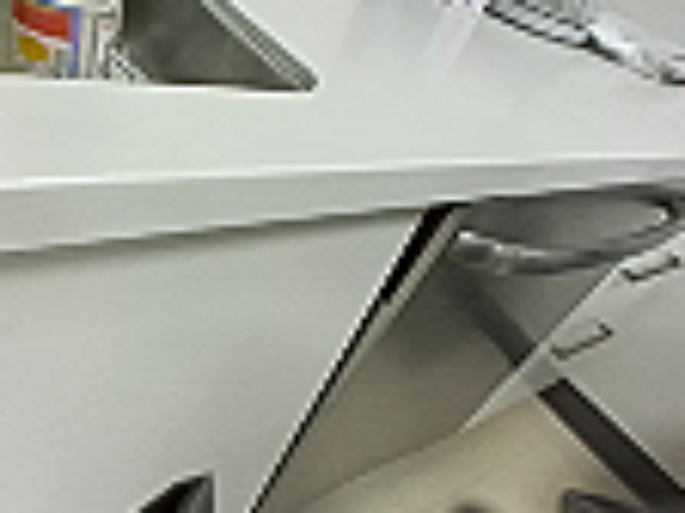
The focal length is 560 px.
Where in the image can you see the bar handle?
(571, 241)

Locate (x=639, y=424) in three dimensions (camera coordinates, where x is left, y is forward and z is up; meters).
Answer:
(-0.753, 1.500, -0.432)

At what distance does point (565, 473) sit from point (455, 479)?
0.346 metres

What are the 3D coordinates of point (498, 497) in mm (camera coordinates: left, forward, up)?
(-367, 1359, -577)

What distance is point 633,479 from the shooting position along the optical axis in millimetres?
1519

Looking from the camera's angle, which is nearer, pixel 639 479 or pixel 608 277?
pixel 608 277

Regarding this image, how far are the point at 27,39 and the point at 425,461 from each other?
1.217 m

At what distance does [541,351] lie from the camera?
1.197 meters

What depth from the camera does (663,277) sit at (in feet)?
4.593

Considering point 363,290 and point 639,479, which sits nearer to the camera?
point 363,290

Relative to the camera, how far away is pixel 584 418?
1598mm

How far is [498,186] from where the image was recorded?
0.491 meters

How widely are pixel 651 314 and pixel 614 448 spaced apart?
38.4 cm

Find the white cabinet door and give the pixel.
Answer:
[82,375]

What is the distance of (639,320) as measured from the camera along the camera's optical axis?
146.7 centimetres

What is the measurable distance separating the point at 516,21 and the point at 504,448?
1035 millimetres

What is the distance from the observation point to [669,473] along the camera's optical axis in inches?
57.29

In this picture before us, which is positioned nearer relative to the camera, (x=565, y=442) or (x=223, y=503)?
(x=223, y=503)

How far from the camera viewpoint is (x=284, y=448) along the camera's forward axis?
2.500 ft
